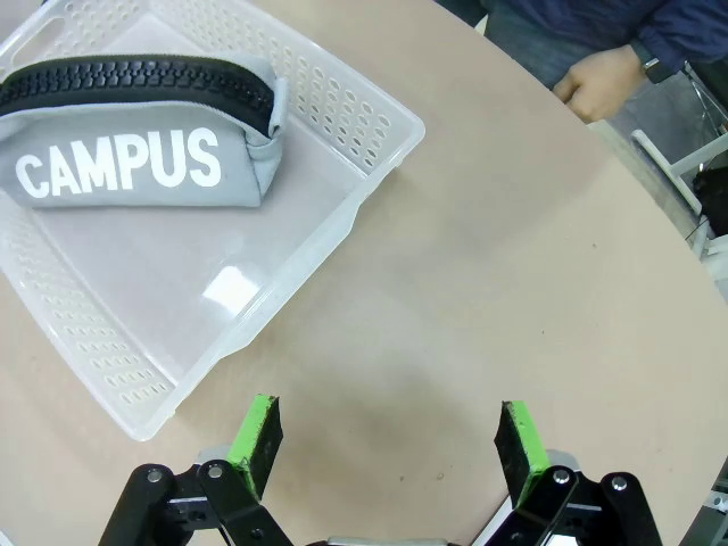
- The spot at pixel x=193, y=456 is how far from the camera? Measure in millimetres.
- around 230 mm
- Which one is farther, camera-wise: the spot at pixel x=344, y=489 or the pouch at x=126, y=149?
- the spot at pixel x=344, y=489
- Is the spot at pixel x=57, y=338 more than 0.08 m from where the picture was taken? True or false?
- true
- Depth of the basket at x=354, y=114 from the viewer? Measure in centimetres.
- around 22.8 cm
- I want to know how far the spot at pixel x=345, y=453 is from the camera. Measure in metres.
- around 0.243 m
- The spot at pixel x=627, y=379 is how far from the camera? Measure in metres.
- around 0.281 m
